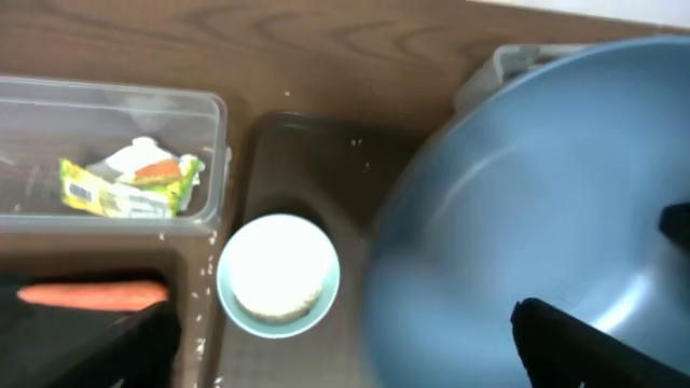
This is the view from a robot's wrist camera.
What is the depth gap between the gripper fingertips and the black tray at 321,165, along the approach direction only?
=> 13 in.
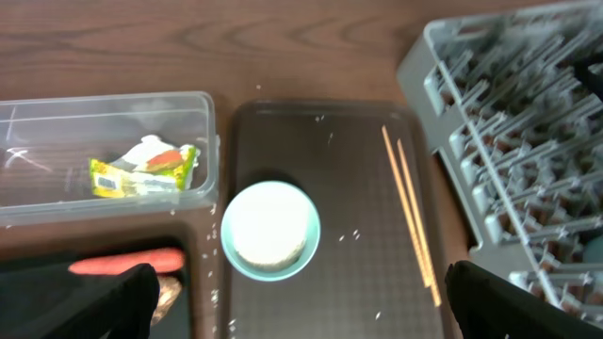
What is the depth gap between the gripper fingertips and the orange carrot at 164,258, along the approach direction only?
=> 8 in.
